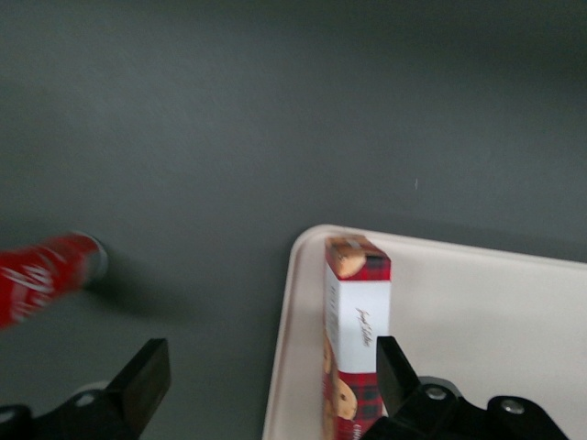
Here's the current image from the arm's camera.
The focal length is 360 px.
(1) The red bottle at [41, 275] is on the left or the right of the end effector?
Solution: The red bottle at [41, 275]? left.
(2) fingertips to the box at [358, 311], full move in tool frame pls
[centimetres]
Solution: Move 5.7 cm to the right, 2.4 cm down and 8.7 cm forward.
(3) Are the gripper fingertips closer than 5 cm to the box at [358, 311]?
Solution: no
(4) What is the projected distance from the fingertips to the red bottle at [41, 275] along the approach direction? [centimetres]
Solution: 9.5 cm along the approach axis.
